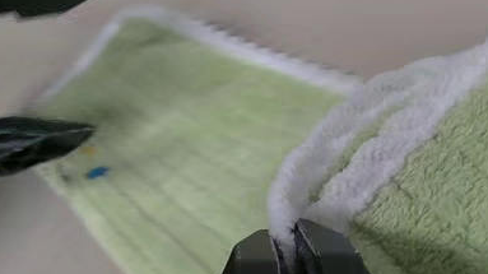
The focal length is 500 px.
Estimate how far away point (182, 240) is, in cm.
19.7
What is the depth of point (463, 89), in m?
0.10
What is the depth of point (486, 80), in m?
0.10
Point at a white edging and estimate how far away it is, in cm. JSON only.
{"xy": [377, 163], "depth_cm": 10.5}
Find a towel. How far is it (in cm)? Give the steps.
Pixel: (196, 111)
Edges: (97, 238), (245, 42)
Size in the image = √((245 − 97)² + (238 − 42)²) = 246 px
Real size ≈ 11.5 cm
Distance from the camera = focal length × real size ÷ size in the image = 500 × 11.5 ÷ 246 = 23.4 cm
